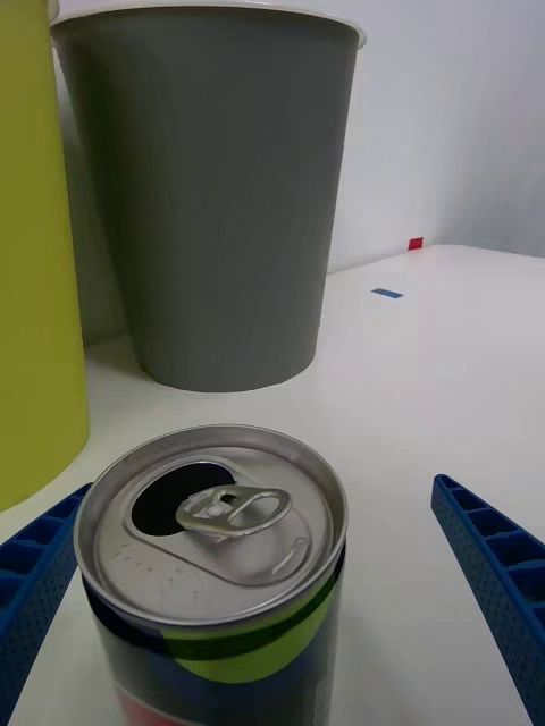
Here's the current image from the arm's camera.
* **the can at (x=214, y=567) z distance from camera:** 3 in
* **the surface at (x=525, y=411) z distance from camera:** 12 in
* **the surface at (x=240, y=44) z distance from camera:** 9 in
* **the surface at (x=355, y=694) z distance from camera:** 6 in
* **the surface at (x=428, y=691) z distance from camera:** 6 in
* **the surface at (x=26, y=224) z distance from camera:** 8 in
